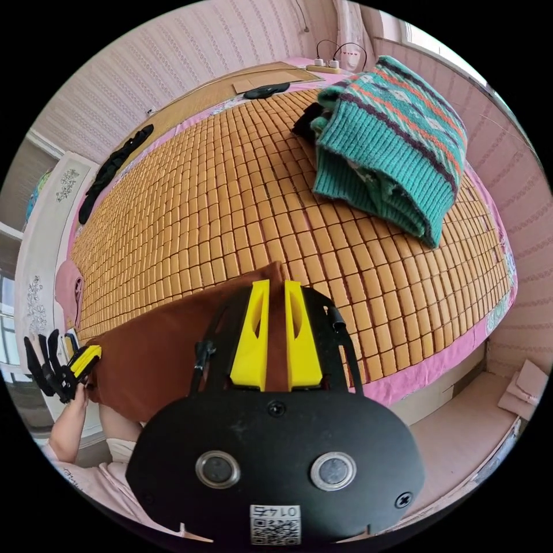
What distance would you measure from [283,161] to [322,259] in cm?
19.3

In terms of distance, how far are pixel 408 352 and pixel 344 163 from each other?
0.27m

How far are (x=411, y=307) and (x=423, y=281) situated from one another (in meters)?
0.04

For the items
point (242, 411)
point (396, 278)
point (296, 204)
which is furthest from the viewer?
point (296, 204)

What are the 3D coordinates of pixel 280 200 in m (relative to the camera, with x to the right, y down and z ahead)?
(0.003, -0.121, 0.224)

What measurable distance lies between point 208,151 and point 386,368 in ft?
1.73

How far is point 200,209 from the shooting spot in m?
0.25

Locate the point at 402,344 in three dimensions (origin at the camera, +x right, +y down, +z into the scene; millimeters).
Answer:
(162, 82, 163)

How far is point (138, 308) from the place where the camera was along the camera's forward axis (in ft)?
0.83

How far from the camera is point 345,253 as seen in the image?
0.20 metres

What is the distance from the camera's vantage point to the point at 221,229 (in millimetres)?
237

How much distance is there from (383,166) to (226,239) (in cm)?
23.3

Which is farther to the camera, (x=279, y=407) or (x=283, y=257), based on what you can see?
(x=283, y=257)

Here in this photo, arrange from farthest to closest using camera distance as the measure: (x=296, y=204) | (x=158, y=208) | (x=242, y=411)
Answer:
(x=158, y=208), (x=296, y=204), (x=242, y=411)

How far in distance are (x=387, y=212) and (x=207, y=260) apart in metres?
0.26

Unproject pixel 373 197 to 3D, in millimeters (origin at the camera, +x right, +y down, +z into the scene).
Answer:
(125, -111, 173)

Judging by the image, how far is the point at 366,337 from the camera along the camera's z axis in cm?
17.6

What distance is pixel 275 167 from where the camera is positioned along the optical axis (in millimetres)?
237

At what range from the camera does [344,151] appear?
150 millimetres

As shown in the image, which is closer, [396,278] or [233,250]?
[396,278]

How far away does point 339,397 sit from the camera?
0.149 ft

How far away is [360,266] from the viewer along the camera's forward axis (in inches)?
7.43

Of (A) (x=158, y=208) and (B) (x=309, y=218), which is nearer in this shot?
(B) (x=309, y=218)
